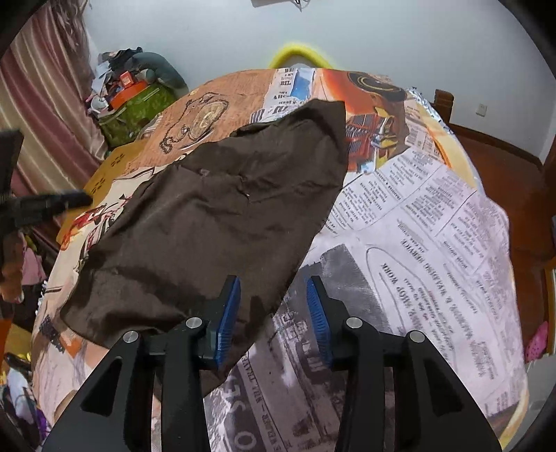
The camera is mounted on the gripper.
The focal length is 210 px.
- Depth of the surface at (108,153) minus depth of the surface at (358,311), in centimetres?
= 114.9
- Locate the yellow curved bar with one point.
= (299,49)
- Where in the image can you see the bed cover?
= (417,243)
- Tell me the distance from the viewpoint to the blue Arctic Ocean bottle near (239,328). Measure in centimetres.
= No blue Arctic Ocean bottle in this image.
- How much distance separates the camera from the surface at (229,388), in centimetres?
= 13.0
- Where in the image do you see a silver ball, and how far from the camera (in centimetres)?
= Silver ball not visible.
